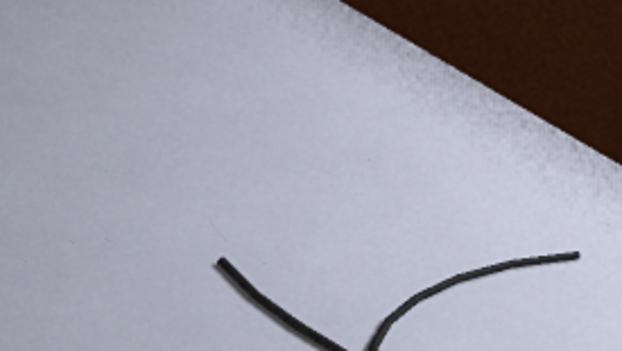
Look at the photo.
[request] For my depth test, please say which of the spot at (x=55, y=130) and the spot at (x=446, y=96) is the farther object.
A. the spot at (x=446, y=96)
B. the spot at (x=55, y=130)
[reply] A
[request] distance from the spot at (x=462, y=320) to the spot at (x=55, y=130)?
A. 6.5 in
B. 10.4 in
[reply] B
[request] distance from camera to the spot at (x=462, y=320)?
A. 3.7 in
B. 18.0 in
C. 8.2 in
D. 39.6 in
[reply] B
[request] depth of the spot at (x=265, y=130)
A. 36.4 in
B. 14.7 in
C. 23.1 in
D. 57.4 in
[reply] C
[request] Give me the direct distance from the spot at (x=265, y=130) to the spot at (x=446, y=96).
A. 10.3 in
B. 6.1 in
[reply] B
